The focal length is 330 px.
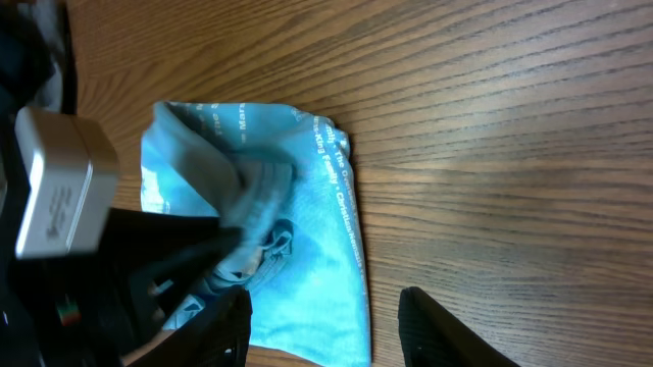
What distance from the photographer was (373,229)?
25.1cm

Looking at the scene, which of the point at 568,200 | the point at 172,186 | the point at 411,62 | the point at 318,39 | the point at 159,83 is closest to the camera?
the point at 568,200

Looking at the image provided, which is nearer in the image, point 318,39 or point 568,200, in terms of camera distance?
point 568,200

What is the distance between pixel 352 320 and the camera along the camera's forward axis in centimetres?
25.5

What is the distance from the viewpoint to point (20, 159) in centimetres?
10.7

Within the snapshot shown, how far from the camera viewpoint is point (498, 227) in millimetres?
208

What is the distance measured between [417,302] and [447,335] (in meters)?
0.016

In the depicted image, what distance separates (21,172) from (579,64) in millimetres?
252

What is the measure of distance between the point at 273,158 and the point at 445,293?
0.160 metres

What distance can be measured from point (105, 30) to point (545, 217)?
468mm

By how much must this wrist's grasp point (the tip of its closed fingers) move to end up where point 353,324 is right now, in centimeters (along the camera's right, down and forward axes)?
(2.3, 7.5, 16.0)

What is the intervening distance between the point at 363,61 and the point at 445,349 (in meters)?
0.208

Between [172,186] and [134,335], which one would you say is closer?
[134,335]

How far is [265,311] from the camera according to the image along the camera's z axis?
306 mm

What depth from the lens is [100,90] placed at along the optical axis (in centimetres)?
40.2

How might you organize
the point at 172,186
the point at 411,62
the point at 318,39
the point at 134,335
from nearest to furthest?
1. the point at 134,335
2. the point at 411,62
3. the point at 318,39
4. the point at 172,186

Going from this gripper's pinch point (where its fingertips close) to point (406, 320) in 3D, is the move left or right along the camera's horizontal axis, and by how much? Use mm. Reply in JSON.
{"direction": "right", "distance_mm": 22}

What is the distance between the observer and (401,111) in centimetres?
22.7

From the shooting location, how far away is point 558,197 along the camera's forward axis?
189mm

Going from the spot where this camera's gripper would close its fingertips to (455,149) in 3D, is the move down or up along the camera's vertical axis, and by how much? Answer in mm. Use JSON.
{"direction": "up", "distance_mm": 56}

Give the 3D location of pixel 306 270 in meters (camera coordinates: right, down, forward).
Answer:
(-0.014, 0.072, 0.270)

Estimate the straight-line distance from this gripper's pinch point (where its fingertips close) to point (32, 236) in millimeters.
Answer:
106

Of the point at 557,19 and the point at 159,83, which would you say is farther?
the point at 159,83

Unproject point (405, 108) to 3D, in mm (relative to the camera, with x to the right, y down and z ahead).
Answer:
(56, -50, 225)

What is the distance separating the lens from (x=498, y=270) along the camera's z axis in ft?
0.695

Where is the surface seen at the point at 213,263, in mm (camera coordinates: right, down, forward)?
(-69, 51, 206)

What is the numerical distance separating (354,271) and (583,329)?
14.1cm
